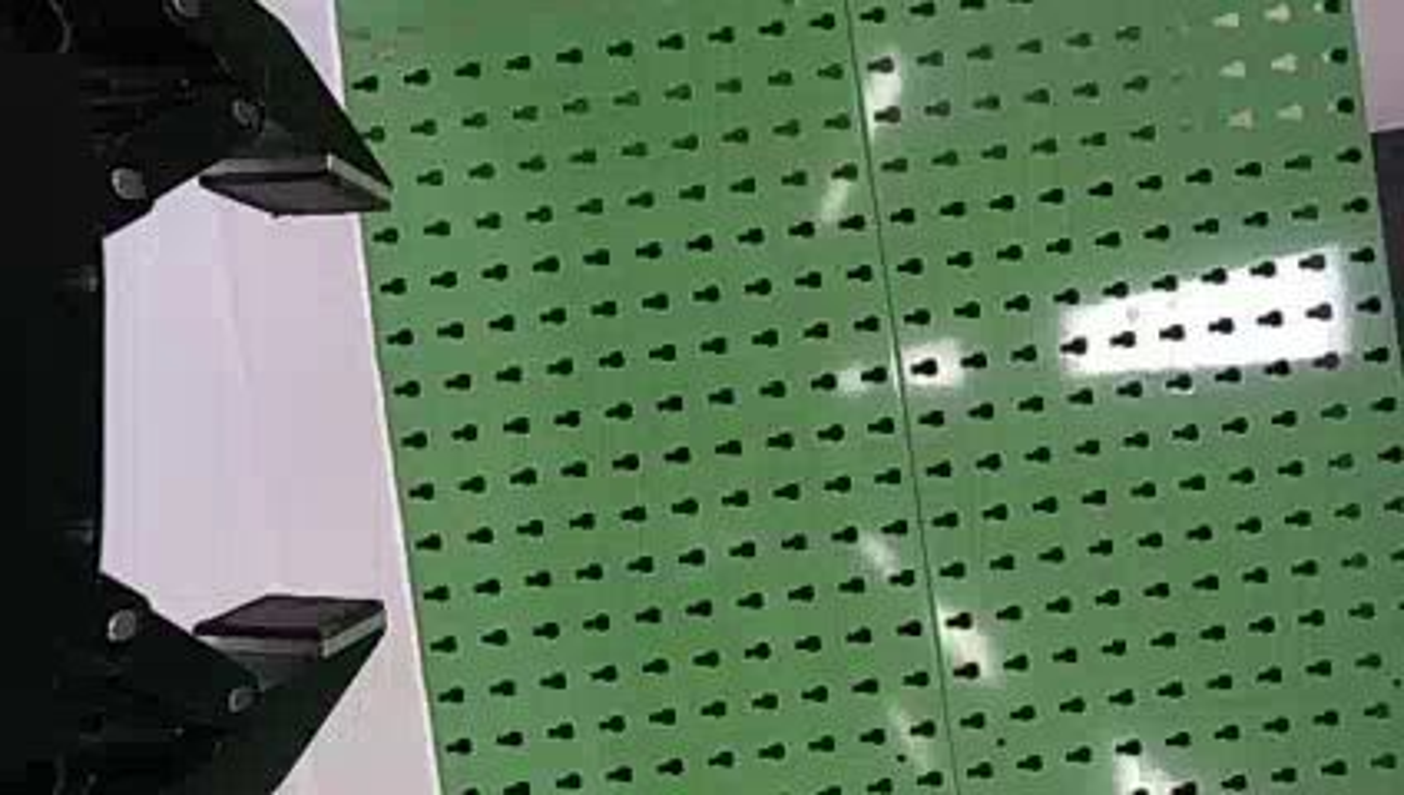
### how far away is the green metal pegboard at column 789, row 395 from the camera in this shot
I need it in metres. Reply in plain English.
Relative to the camera, the green metal pegboard at column 789, row 395 sits at a depth of 0.692 metres.

